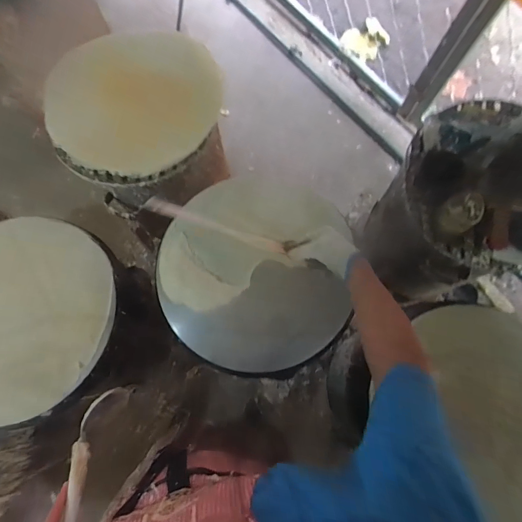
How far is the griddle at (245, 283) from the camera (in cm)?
63.7
